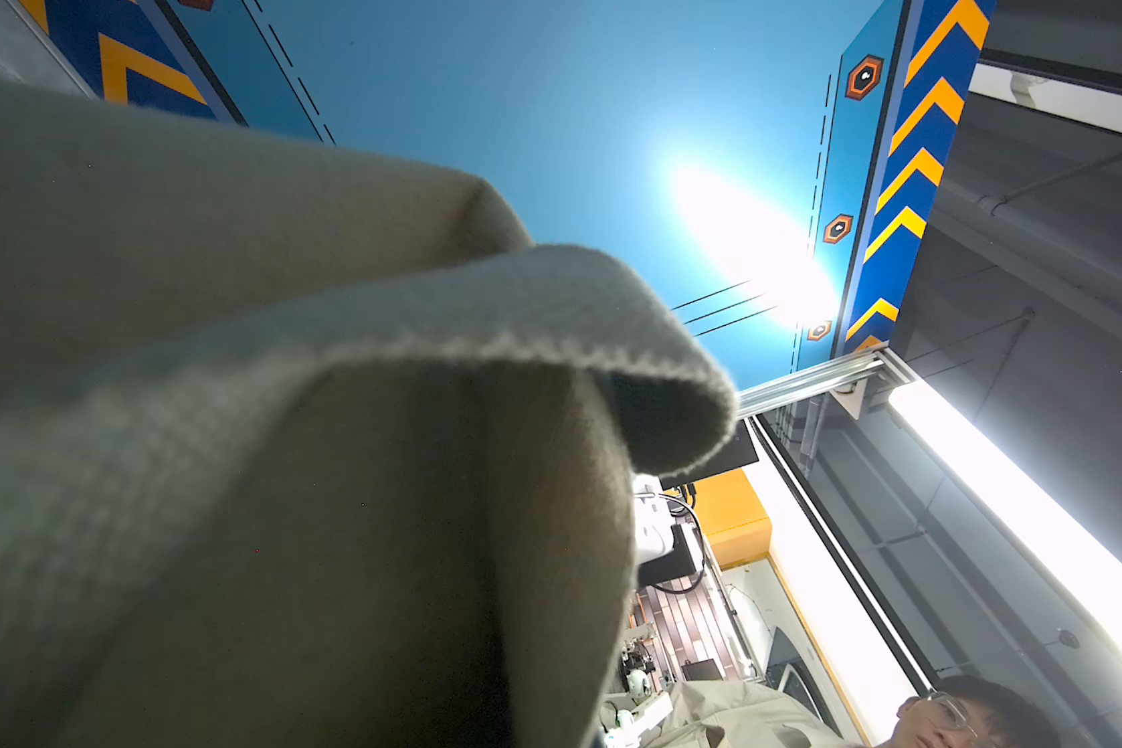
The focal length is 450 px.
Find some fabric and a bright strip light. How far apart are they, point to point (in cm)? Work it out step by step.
Fabric: at (738, 745), depth ≈ 83.0 cm
Bright strip light: at (1001, 492), depth ≈ 64.8 cm
Difference in the image plane ≈ 56.5 cm
Depth difference = 83.0 - 64.8 = 18.2 cm
Straight-line distance = √(difference in the image plane² + depth difference²) = √(56.5² + 18.2²) = 59.4 cm
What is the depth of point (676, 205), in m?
0.622
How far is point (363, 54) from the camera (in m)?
0.474
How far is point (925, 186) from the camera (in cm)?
64.2
